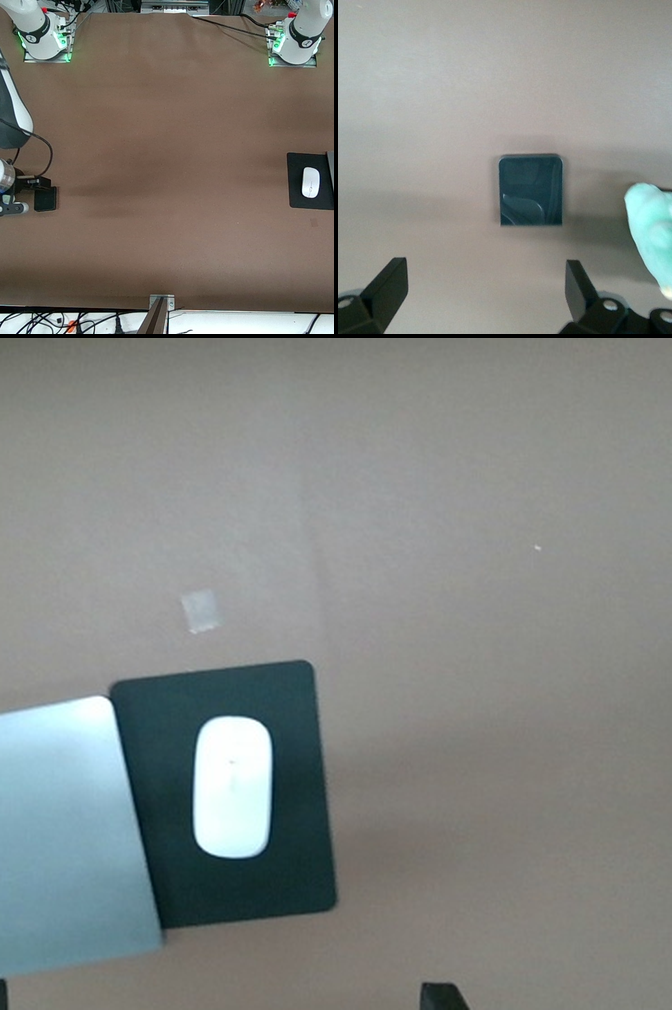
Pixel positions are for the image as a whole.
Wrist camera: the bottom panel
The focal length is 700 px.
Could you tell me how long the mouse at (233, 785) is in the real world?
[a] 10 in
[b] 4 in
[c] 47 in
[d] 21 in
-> b
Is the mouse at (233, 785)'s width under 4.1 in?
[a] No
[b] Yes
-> b
